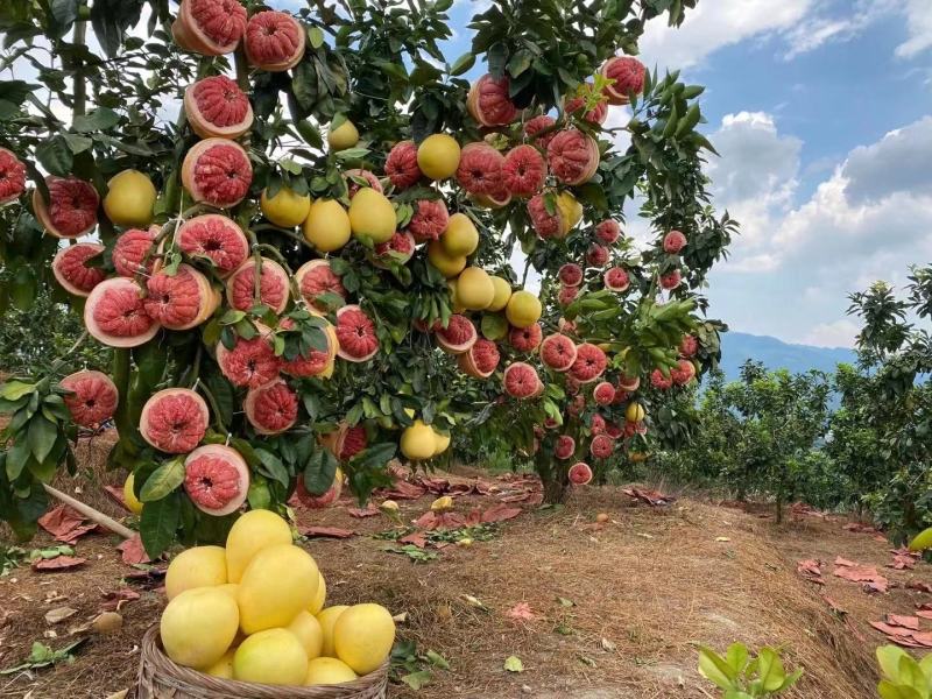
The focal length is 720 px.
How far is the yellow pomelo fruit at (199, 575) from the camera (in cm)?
159.3
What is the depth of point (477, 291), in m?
2.240
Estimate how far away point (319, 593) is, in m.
1.702
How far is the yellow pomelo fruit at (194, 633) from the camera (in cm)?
140.8
